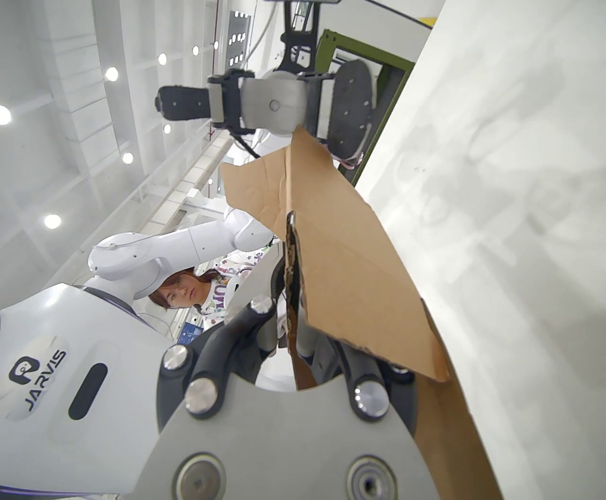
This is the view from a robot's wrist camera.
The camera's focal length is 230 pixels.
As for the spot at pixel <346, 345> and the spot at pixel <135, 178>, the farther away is the spot at pixel <135, 178>.
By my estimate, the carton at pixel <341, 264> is 8.6 centimeters from the camera.
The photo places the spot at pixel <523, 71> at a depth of 19.9 centimeters.
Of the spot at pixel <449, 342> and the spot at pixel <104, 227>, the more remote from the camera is the spot at pixel <104, 227>.
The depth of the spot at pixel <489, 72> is 24.0 centimeters.
